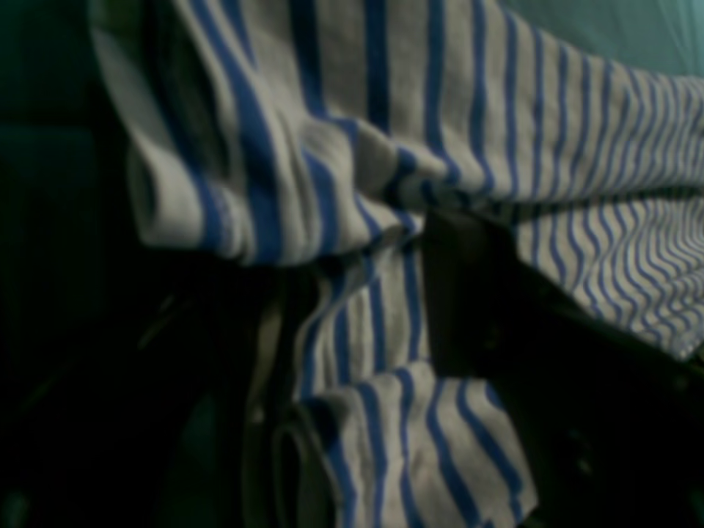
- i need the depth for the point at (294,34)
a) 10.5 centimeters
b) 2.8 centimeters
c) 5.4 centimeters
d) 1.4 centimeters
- a
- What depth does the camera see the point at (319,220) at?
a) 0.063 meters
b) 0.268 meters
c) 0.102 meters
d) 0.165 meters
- c
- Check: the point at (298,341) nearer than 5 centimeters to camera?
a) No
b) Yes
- a
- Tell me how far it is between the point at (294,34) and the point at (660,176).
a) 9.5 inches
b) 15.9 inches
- a
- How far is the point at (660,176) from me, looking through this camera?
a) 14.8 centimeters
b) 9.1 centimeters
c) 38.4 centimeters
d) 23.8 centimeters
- d
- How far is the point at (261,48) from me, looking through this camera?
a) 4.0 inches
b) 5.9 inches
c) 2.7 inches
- a
